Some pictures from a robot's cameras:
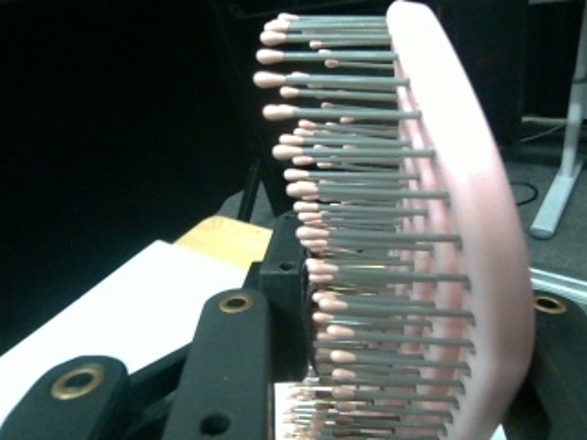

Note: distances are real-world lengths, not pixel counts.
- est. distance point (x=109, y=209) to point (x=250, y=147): 0.6 metres
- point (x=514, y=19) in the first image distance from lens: 1.3 metres
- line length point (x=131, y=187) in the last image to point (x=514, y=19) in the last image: 1.3 metres
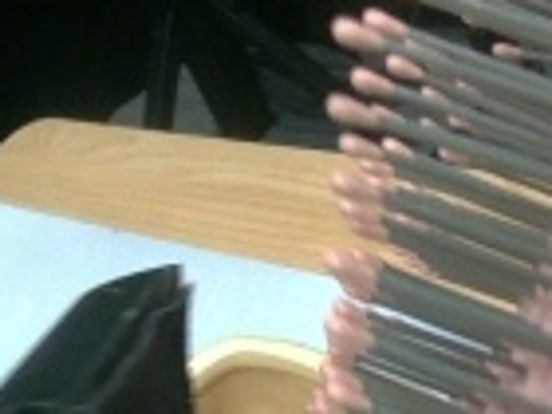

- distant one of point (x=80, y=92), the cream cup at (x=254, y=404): point (x=80, y=92)
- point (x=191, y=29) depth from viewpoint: 1.5 metres
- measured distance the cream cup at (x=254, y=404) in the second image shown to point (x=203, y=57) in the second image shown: 1.4 metres
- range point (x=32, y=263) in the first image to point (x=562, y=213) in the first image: 1.6 metres
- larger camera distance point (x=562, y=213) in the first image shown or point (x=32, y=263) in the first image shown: point (x=562, y=213) in the first image shown
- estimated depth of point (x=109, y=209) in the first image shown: 1.2 metres
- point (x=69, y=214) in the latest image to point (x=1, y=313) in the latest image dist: 0.1 metres
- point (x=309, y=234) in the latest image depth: 0.4 metres
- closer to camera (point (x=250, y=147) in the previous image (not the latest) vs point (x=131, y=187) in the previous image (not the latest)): point (x=131, y=187) in the previous image (not the latest)
